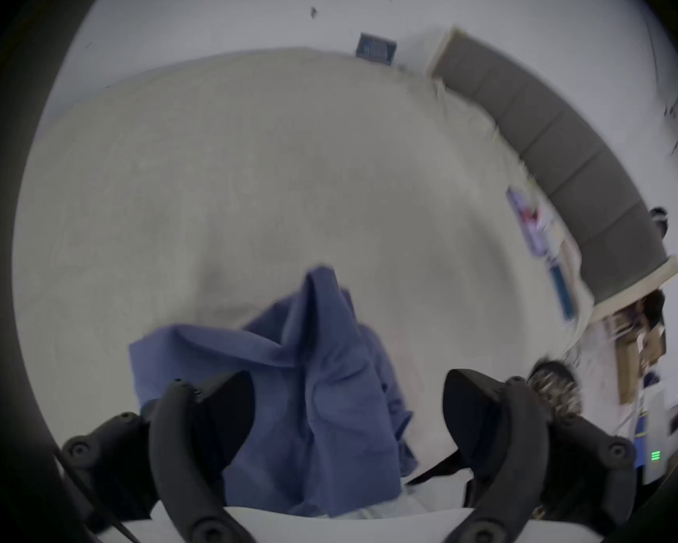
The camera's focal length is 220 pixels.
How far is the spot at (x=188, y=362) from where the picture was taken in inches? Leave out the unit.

5.9

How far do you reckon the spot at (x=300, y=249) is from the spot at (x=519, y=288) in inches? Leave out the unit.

14.6

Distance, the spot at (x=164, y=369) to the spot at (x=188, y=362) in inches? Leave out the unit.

1.0

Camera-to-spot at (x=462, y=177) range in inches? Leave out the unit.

14.4

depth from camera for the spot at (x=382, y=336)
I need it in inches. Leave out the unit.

8.5

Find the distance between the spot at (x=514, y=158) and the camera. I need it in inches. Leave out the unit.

18.3

